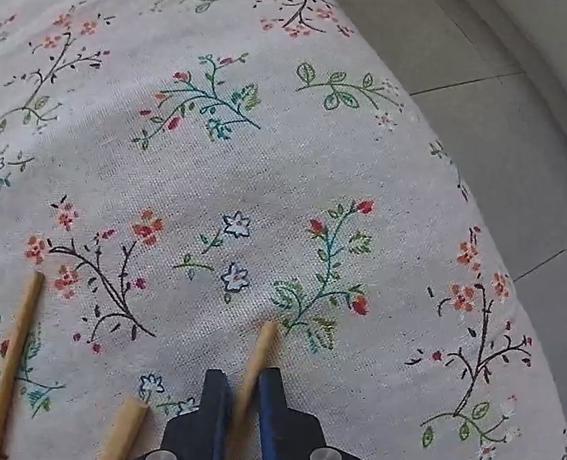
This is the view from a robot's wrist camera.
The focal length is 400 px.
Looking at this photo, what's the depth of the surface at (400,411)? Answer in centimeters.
Roughly 12.1 cm.

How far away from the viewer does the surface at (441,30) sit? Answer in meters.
That's 0.603 m.

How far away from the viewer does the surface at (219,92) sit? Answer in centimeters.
The camera is 15.0 cm from the surface at (219,92).

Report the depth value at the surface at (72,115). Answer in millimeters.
144 mm, roughly.

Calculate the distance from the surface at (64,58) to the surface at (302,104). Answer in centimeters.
Straight line: 11.3 cm.

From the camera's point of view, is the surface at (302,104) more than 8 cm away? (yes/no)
yes

